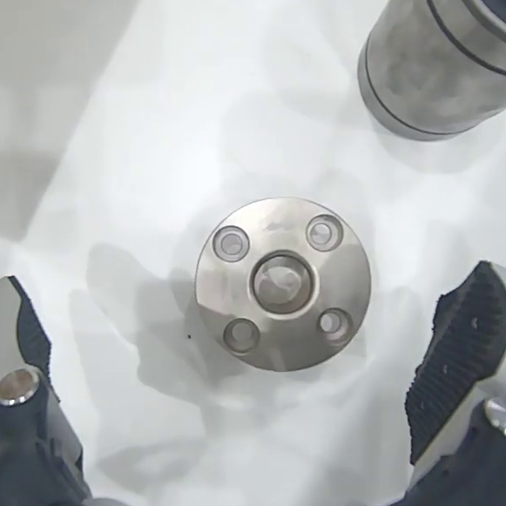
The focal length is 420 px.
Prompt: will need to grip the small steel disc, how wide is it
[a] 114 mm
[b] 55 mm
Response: b

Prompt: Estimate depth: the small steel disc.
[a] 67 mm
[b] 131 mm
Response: b

